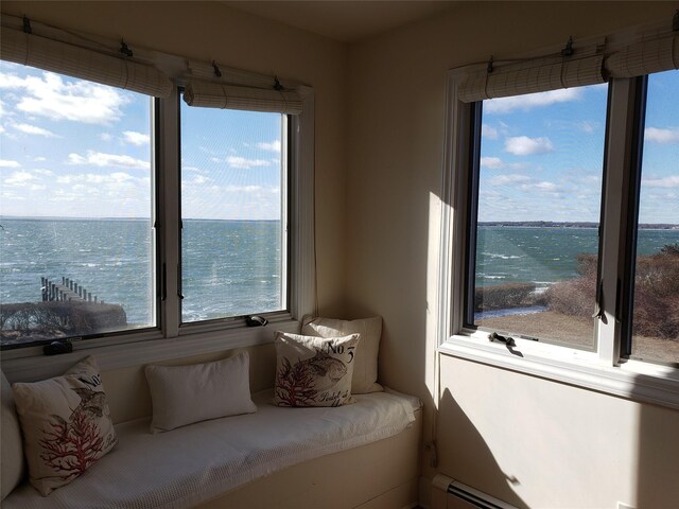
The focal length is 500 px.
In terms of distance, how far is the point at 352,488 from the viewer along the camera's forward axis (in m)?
2.39

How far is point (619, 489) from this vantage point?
2051 mm

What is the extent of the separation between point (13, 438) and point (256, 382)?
1224mm

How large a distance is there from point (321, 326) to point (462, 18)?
5.85 feet

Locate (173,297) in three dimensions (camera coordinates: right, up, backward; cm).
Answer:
(-82, -21, -249)

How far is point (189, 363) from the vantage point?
251 centimetres

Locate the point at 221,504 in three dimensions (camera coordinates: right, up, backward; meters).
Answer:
(-0.45, -0.96, -1.92)

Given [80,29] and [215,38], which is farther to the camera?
[215,38]

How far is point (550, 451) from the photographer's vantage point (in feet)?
7.43

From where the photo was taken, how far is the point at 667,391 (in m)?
1.92

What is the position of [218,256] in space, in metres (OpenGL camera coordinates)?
(-0.65, -0.01, -2.68)

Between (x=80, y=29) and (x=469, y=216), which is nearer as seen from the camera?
(x=80, y=29)

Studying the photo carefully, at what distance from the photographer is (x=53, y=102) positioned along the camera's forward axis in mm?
2113

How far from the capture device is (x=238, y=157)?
271 cm

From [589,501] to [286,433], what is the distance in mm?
1328

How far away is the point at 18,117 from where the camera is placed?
204 centimetres

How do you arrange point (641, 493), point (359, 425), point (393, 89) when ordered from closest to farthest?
point (641, 493)
point (359, 425)
point (393, 89)

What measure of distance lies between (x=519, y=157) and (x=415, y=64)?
792 millimetres

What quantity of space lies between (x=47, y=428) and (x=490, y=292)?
2.02 m

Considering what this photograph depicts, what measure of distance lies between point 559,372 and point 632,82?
1.25 meters

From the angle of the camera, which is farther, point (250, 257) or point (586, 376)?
point (250, 257)

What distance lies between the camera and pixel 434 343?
8.86 feet

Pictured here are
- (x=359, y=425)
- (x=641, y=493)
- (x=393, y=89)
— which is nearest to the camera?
(x=641, y=493)
